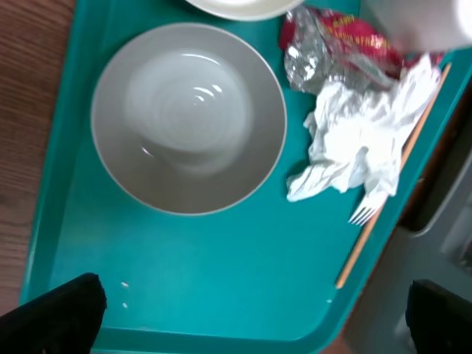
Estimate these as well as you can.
Which is closer to the camera if you compare the bowl at (x=189, y=106) and the teal tray?

bowl

Is the breadth of the bowl at (x=189, y=106) smaller than 25 centimeters? Answer yes or no.

yes

If you stretched a string from the bowl at (x=189, y=106) straight to the teal tray at (x=217, y=279), how long would it be? I need it in centimeters.

16.3

